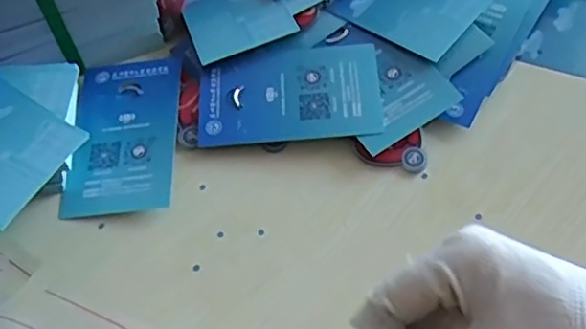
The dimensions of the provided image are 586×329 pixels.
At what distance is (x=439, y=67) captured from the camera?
1.526ft

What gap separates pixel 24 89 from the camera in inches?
16.51

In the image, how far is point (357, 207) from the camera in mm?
425

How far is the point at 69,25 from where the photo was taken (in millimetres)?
472

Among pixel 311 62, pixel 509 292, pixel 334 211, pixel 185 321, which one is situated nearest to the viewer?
pixel 509 292

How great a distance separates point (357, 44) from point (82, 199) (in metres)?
0.236

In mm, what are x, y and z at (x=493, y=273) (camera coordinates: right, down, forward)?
(84, 45, 261)

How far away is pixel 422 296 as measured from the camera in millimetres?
269

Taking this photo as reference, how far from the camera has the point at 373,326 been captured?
0.894ft

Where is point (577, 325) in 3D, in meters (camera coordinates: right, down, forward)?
(0.115, 0.065, 0.251)

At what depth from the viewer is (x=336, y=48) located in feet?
1.602

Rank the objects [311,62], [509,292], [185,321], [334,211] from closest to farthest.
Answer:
[509,292] → [185,321] → [334,211] → [311,62]

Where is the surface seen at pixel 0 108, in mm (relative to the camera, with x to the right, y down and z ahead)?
(-193, -37, 410)

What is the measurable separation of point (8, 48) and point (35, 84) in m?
0.067

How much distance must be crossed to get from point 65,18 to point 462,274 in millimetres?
352

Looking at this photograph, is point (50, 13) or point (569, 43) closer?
point (50, 13)

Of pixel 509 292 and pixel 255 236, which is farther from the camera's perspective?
pixel 255 236

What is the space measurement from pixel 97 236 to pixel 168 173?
0.212 feet

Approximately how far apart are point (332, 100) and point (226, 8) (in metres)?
0.126

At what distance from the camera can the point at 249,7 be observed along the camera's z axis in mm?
507

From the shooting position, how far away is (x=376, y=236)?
0.411 meters

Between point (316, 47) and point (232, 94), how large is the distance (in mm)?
78
